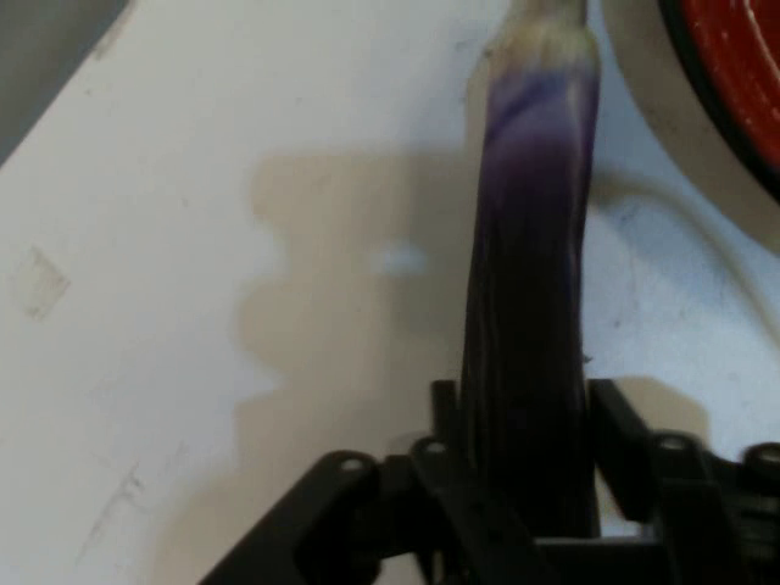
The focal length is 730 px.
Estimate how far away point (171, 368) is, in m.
0.241
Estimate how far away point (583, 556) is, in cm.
10.7
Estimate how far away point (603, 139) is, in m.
0.220
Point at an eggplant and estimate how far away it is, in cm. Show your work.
Pixel: (524, 405)
Endpoints: (470, 268), (580, 268)
Span in pixels = 580 - 470 = 110 px
Actual span ≈ 2.5 cm
Distance = focal length × actual span / span in pixels = 730 × 2.5 / 110 = 16.6 cm
